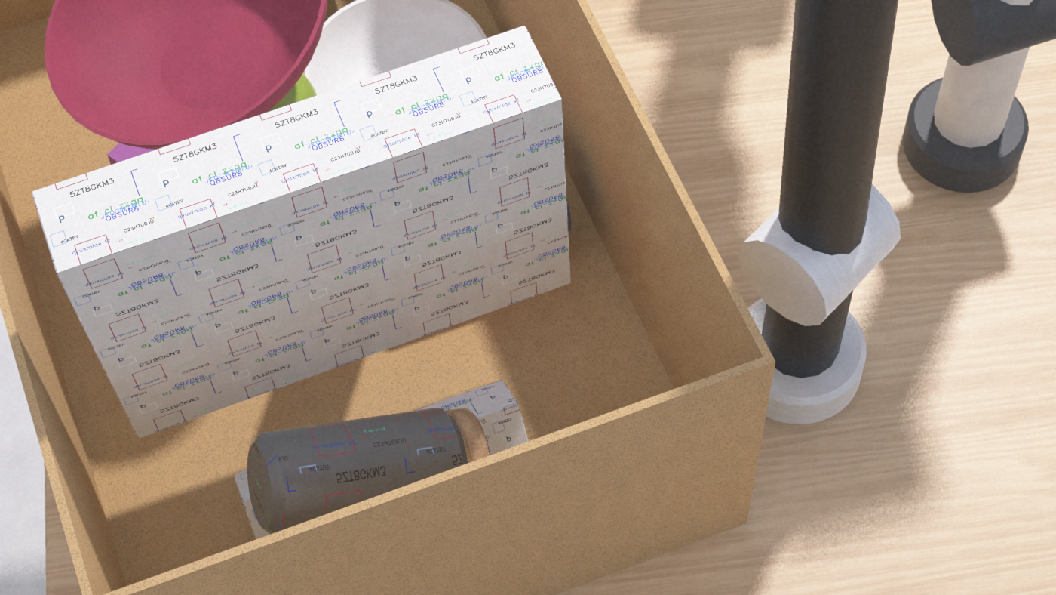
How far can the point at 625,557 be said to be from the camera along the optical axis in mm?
1235

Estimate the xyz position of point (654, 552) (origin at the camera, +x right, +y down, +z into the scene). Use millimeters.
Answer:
(82, 166, 1246)

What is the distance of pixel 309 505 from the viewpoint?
3.740 feet

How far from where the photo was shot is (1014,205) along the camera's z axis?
54.70 inches

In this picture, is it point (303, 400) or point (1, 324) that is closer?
point (303, 400)

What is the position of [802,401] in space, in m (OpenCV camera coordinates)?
(0.183, 0.069, 1.274)

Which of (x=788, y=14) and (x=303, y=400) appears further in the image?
(x=788, y=14)

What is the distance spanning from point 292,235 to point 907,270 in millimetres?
498

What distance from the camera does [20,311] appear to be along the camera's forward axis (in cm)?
116.9

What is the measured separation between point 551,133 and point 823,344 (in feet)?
0.893

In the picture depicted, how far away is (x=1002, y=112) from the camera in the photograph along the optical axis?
134.7 centimetres

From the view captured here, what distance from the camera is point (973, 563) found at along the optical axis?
49.08 inches

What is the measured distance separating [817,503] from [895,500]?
0.052 m

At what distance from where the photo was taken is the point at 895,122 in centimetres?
143.0

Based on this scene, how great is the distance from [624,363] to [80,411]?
377 mm

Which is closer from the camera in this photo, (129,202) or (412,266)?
(129,202)

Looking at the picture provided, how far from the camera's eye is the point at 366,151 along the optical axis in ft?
3.434
